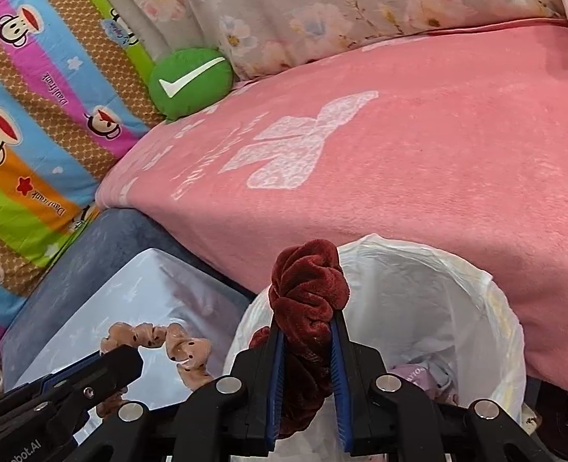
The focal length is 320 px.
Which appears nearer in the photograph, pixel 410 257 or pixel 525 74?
pixel 410 257

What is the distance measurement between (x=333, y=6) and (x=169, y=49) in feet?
2.473

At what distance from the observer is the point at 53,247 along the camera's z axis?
0.944 meters

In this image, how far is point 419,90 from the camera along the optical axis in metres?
0.435

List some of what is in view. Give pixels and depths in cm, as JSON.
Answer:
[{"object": "red scrunchie", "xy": [306, 293], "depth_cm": 11.1}, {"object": "bin", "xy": [503, 313], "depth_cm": 18.5}]

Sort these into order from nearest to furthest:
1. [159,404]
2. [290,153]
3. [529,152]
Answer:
[529,152] → [159,404] → [290,153]

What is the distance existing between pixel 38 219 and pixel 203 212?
815 mm

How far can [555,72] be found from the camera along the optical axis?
0.301m

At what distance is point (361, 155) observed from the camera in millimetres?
380

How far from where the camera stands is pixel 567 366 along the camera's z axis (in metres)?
0.196

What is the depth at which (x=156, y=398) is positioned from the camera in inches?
11.80

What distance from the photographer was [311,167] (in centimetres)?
40.9

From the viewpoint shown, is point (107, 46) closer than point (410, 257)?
No

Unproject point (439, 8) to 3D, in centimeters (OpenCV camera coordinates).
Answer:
(36.8, -55.9, 58.1)

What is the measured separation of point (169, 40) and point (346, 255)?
1270 mm

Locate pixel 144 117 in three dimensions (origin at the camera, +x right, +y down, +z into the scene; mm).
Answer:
(-573, -465, 1167)

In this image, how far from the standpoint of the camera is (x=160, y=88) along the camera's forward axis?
3.719ft

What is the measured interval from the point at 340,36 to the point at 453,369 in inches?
35.47
